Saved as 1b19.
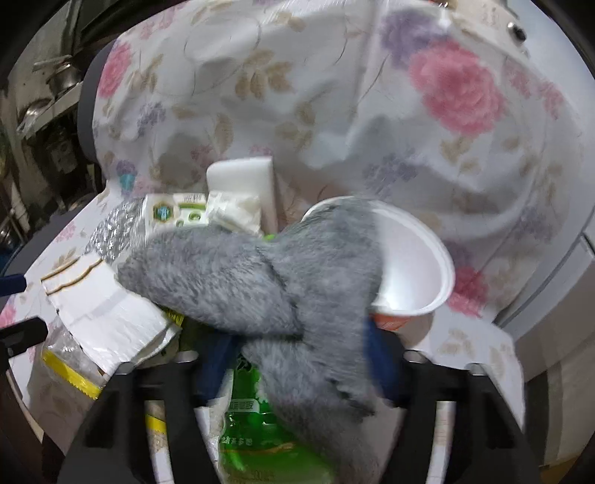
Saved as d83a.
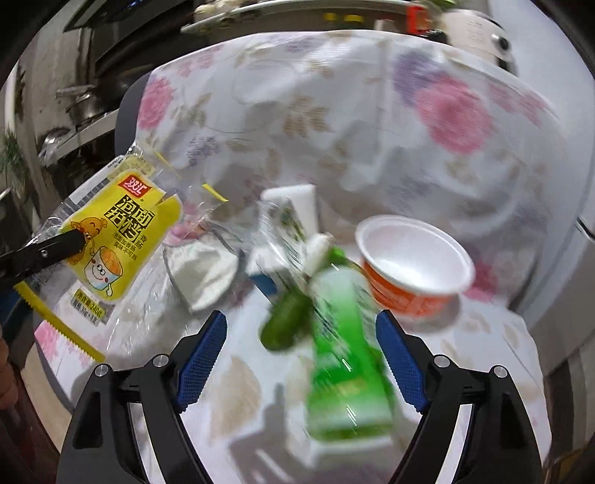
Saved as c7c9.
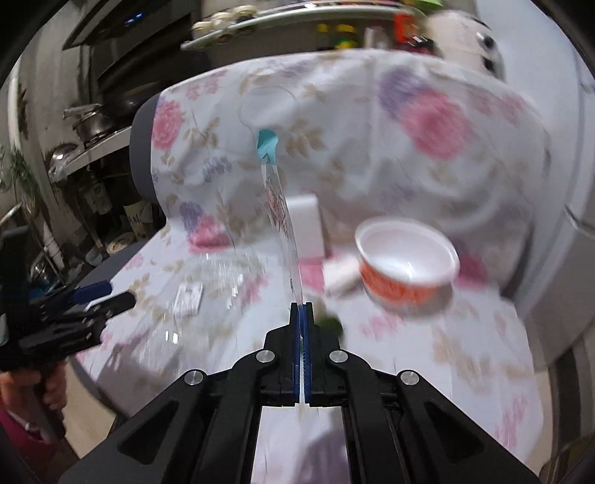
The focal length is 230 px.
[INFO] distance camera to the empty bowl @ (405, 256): 332mm
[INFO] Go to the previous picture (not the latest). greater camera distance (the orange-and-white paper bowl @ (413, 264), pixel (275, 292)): the orange-and-white paper bowl @ (413, 264)
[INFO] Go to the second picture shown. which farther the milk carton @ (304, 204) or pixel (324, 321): the milk carton @ (304, 204)
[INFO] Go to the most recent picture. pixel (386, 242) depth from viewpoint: 336mm
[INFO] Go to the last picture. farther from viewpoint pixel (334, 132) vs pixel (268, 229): pixel (268, 229)
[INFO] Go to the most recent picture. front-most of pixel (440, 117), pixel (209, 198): pixel (440, 117)
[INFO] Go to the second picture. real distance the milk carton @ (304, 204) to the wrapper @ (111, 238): 224mm
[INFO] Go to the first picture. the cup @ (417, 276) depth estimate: 212mm
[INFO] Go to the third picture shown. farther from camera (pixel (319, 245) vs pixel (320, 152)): pixel (319, 245)
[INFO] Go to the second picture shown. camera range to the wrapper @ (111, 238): 142mm
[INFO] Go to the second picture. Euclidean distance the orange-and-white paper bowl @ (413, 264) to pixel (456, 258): 66mm
